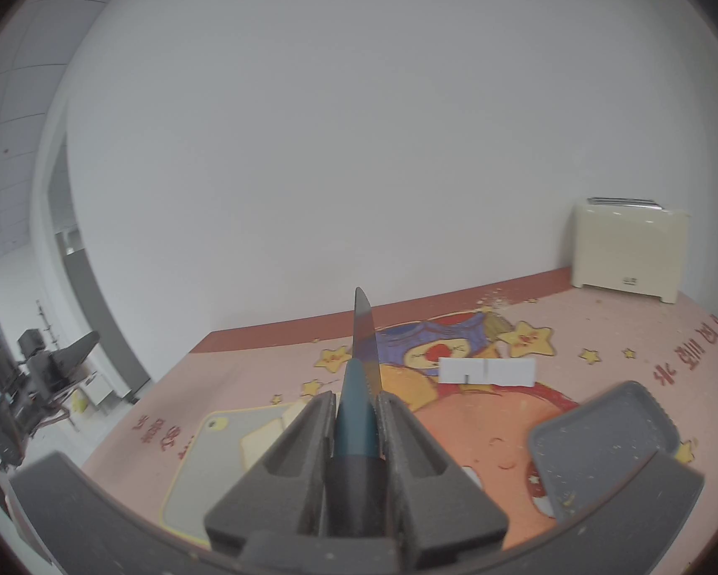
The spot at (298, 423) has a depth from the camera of 6.7 cm.
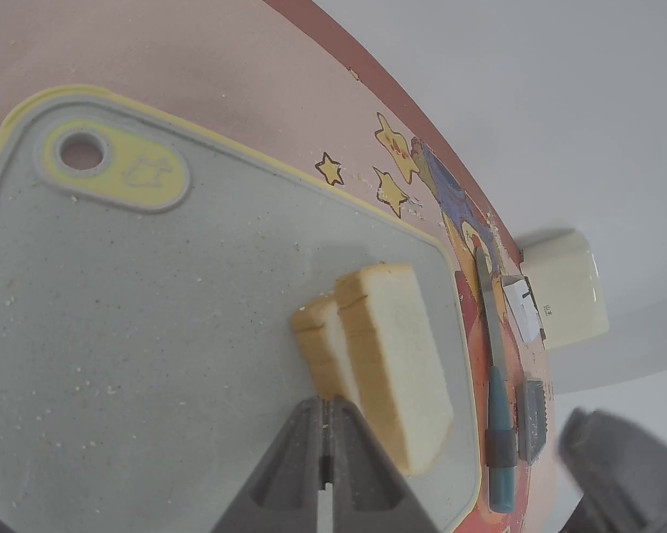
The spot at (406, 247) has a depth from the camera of 17.9 cm.
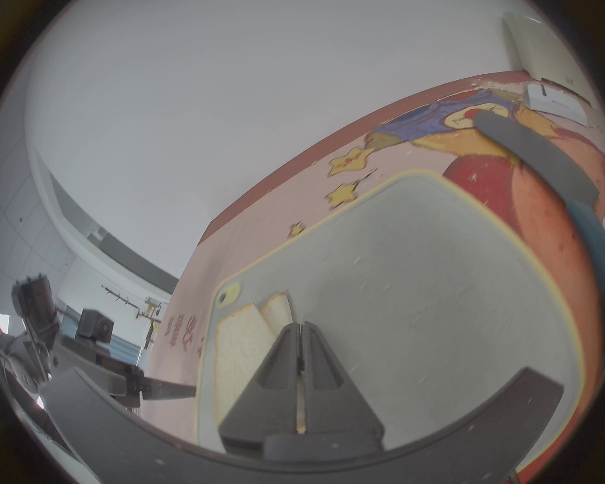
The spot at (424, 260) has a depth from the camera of 7.2 cm.
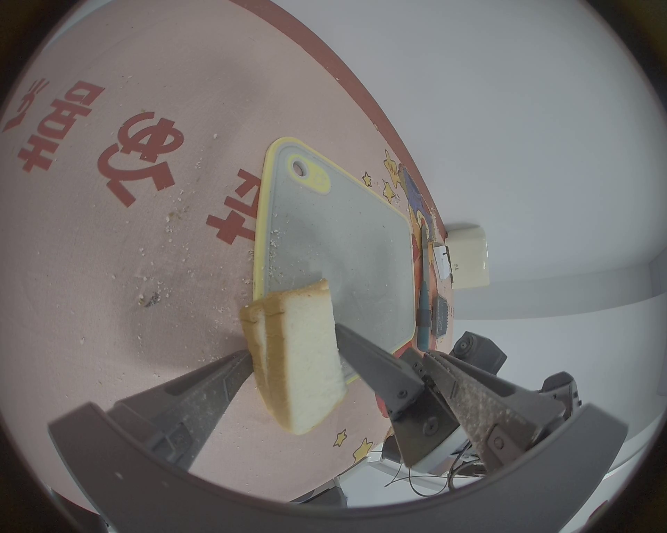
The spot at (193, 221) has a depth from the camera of 7.2 cm.
